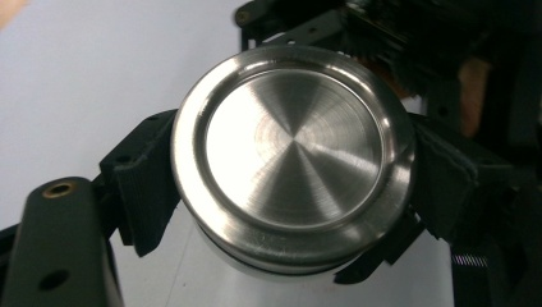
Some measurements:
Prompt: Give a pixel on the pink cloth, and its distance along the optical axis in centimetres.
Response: The camera can't see the pink cloth from here.

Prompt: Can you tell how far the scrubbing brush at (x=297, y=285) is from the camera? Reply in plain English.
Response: I can't tell, because I don't see any scrubbing brush.

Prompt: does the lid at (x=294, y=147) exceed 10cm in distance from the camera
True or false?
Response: false

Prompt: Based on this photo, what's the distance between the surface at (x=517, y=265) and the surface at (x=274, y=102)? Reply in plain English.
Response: The actual distance between the surface at (x=517, y=265) and the surface at (x=274, y=102) is close to 7.3cm.

